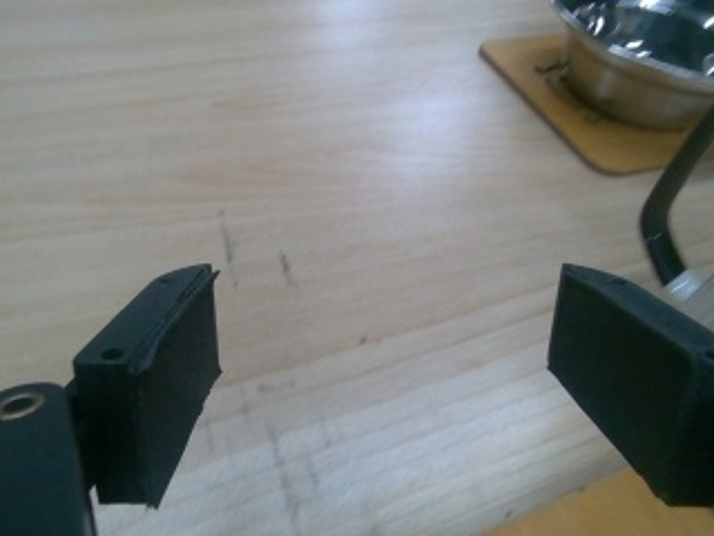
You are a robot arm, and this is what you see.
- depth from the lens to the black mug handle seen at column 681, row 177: 175 millimeters
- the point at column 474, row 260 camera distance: 209 millimeters
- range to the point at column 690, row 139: 164 millimeters
